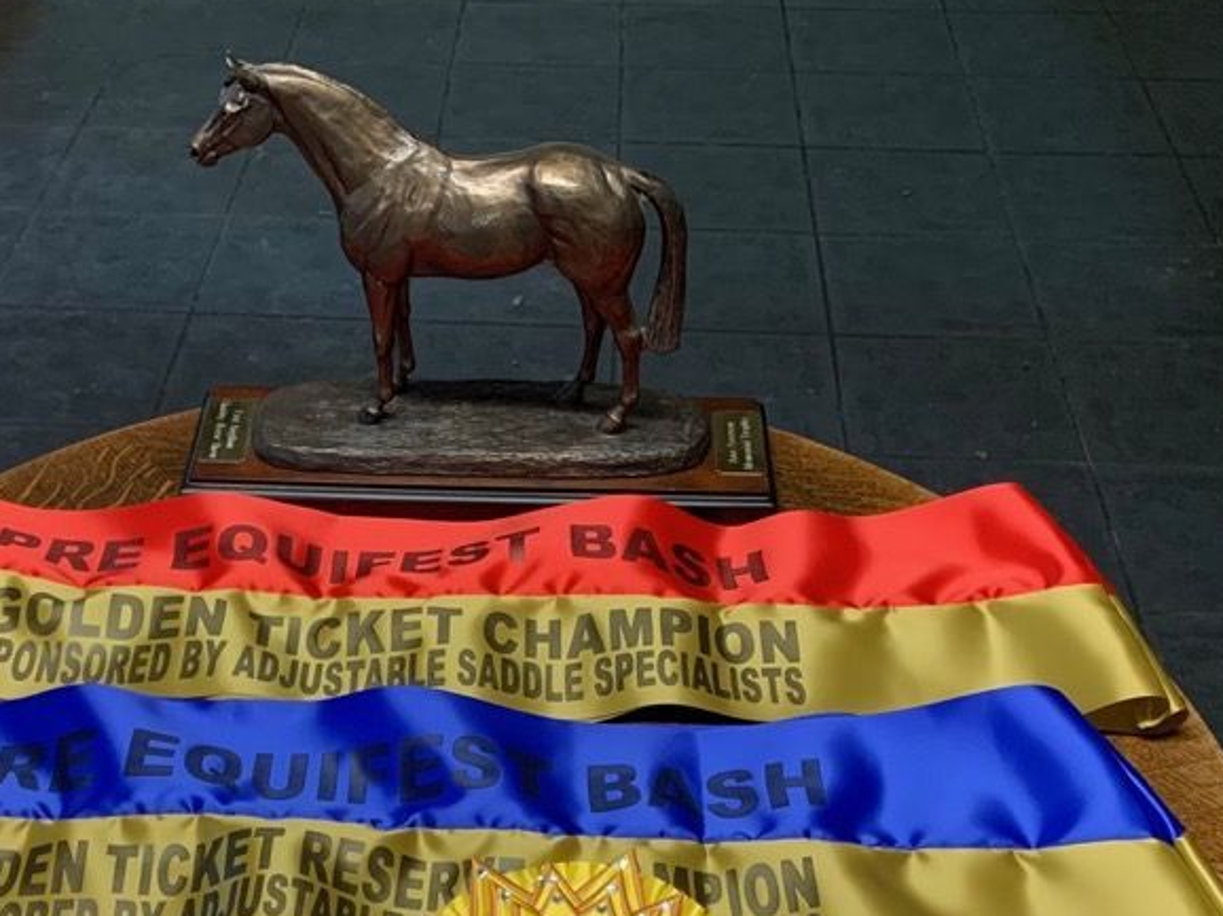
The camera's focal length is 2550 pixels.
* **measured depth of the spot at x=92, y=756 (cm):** 127.3
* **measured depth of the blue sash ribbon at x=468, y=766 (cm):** 126.6
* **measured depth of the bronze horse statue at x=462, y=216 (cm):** 139.9
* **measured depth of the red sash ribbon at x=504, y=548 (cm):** 139.6
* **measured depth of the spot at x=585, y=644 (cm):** 134.3
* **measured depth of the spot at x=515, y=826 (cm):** 124.4
